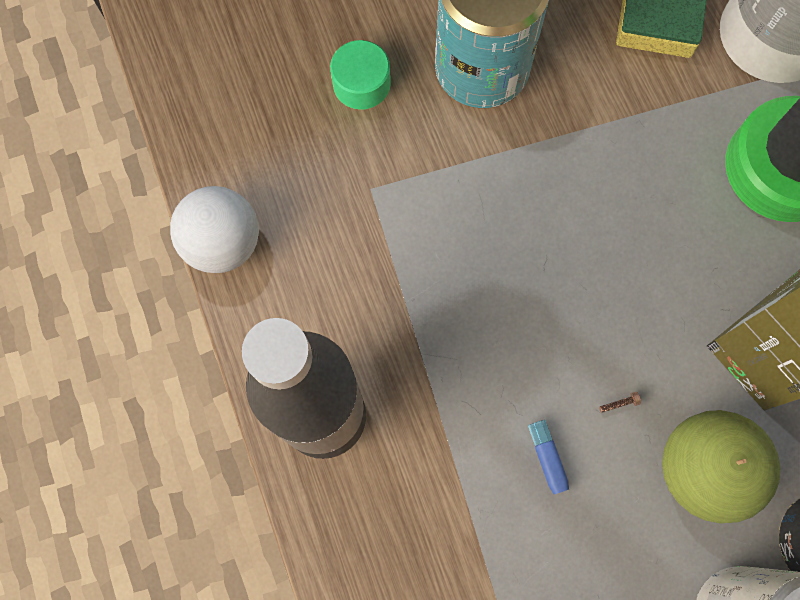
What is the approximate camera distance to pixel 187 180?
2.178ft

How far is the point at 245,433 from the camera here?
24.20 inches

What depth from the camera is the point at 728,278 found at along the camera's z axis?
0.637m

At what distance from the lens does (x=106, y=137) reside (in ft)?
4.509

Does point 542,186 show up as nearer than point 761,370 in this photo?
No

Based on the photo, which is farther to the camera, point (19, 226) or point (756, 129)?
point (19, 226)

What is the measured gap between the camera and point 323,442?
0.514 metres

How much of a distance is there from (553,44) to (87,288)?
876 millimetres

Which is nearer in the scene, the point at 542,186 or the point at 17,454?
the point at 542,186

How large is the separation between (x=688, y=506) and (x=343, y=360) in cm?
24.9

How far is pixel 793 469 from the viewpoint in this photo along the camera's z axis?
0.601 m

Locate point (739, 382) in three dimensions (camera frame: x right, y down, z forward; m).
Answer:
(0.239, 0.058, 0.615)

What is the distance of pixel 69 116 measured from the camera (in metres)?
1.384

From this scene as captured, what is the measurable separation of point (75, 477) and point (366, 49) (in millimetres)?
849

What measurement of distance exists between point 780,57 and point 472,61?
0.233 meters

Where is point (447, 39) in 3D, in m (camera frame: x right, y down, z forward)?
(0.033, -0.181, 0.607)

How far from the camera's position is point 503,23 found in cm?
57.1

